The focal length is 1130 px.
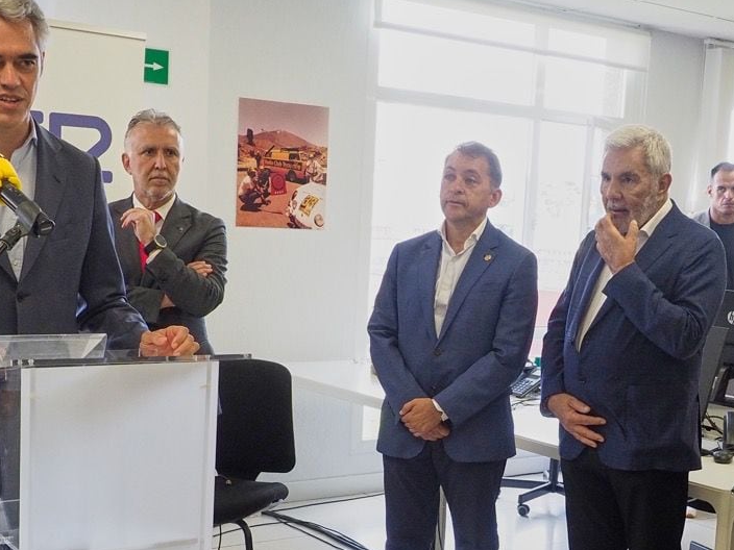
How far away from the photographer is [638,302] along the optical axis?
3.06m

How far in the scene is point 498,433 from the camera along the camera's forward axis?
3.47 m

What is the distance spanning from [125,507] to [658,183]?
6.10 feet

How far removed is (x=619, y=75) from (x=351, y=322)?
2.71 meters

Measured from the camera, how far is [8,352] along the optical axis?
1.99m

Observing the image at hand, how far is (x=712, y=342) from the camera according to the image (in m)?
4.16

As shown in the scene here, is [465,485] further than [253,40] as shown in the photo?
No

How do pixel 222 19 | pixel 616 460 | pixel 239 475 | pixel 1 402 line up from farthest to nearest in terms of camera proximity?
1. pixel 222 19
2. pixel 239 475
3. pixel 616 460
4. pixel 1 402

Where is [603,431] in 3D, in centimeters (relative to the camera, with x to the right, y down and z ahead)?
(69, 46, 324)

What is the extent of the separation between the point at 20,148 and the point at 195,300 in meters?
1.44

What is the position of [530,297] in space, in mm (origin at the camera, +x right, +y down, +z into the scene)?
(512, 72, 3526)

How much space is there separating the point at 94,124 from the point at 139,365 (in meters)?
2.90

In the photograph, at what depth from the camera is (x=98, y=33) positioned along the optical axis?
15.6ft

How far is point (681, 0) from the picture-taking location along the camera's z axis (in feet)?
22.4

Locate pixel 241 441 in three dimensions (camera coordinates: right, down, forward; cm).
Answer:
(-48, 64, 434)

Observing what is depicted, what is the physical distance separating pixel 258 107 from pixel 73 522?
445 cm

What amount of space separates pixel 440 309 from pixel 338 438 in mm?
3099

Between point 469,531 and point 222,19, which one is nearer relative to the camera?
point 469,531

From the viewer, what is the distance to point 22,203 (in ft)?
5.91

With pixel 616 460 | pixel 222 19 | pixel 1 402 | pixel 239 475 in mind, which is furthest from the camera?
pixel 222 19

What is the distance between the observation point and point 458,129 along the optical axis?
7.24 m

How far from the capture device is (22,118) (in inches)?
92.7

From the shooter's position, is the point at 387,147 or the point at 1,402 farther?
the point at 387,147
